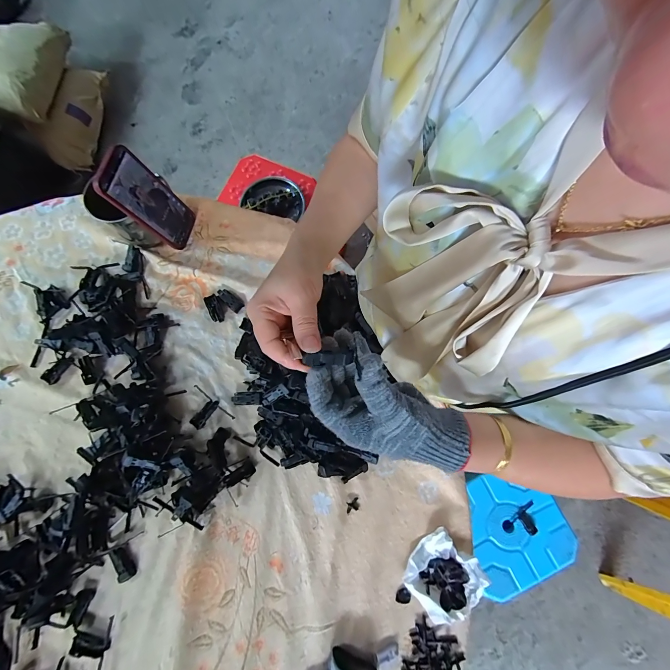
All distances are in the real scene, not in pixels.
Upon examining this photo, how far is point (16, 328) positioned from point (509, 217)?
0.742m

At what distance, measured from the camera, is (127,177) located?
43.6 cm

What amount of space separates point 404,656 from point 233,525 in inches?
12.07

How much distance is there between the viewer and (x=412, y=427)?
25.0 centimetres

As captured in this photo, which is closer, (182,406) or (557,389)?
(557,389)

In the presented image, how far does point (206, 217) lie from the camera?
567mm

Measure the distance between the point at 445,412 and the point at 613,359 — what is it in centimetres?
13.7

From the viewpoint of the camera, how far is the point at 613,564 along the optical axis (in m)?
1.251

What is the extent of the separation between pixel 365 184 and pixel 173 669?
0.678 m

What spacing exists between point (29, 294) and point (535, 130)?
739mm

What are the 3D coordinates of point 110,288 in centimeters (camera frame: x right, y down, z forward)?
(-37.1, -7.6, 51.0)

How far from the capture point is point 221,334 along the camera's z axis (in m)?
0.524

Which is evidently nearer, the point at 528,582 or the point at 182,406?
the point at 182,406

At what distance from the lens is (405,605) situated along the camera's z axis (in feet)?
1.471

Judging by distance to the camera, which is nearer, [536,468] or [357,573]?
[536,468]

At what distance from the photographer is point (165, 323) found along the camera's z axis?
1.714ft

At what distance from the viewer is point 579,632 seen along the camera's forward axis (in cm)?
117.8

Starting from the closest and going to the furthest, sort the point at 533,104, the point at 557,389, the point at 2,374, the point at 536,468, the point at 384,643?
1. the point at 533,104
2. the point at 557,389
3. the point at 536,468
4. the point at 384,643
5. the point at 2,374

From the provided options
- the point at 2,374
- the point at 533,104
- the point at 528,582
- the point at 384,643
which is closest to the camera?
the point at 533,104

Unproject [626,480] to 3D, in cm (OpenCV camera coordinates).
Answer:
(25.5, 12.7, 27.0)

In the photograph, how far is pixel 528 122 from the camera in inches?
6.83

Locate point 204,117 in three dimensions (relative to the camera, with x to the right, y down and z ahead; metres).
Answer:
(-0.676, -1.125, 1.594)

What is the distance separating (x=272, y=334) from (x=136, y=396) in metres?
0.344
